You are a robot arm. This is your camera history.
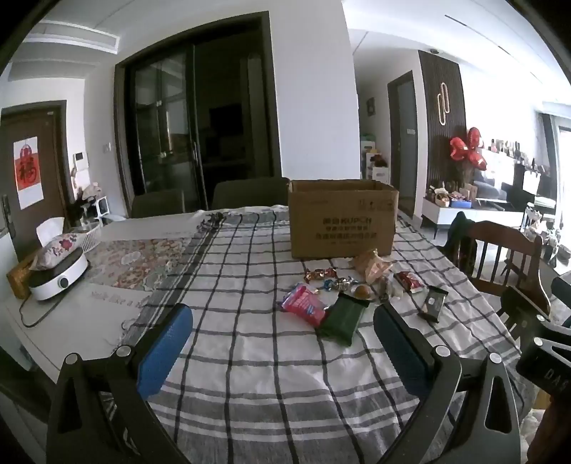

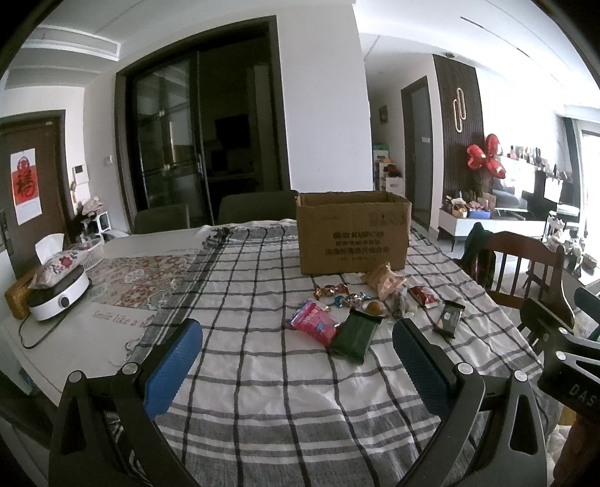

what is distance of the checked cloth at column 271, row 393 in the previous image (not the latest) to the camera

About 20.8 centimetres.

